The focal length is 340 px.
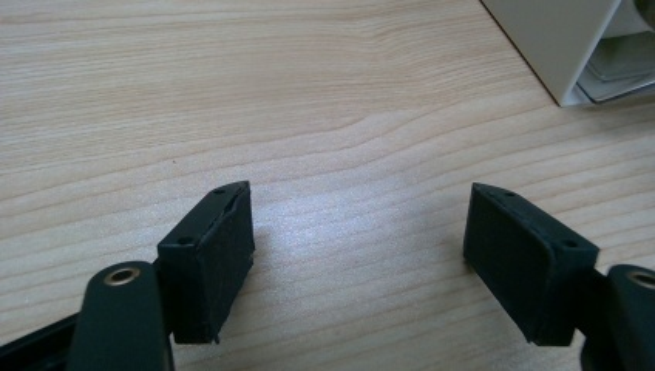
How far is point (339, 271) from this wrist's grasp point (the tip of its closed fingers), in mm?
22

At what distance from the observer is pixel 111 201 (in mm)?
113

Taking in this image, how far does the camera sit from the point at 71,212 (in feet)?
0.36

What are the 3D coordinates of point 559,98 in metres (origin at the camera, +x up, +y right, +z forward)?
(0.037, 0.097, 0.139)

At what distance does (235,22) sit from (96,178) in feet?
0.31

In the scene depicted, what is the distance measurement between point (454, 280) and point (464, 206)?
0.088 ft

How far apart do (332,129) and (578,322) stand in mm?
95

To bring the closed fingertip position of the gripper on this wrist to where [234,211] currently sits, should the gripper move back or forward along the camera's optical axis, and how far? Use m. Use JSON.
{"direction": "back", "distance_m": 0.035}

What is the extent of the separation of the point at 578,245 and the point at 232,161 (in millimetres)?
104

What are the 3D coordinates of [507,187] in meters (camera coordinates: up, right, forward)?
(-0.001, 0.065, 0.121)

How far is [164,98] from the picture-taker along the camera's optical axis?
0.14 metres

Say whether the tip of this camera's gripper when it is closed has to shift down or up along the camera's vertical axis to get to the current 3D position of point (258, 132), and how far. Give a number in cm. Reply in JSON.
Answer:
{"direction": "up", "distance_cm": 2.8}

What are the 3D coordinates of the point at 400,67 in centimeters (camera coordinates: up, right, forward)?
(5.3, 3.3, 15.0)

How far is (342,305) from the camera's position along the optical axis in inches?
3.91

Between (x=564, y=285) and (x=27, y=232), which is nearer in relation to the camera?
(x=564, y=285)

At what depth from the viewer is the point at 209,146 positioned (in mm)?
126

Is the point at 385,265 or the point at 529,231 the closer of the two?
the point at 529,231

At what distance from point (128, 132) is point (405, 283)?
11.5cm

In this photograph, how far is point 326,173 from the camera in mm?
122

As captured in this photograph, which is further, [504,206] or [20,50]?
[20,50]

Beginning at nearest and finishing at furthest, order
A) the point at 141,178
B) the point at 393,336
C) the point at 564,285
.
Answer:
the point at 564,285 → the point at 393,336 → the point at 141,178

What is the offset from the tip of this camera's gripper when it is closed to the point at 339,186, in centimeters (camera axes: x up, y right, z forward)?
(0.7, -0.6, 0.6)

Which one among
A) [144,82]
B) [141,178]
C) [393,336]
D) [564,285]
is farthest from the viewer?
[144,82]

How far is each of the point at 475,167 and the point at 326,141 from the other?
5.6 cm

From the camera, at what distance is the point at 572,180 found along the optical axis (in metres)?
0.12

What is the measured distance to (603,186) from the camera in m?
0.12

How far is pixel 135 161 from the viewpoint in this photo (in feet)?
0.40
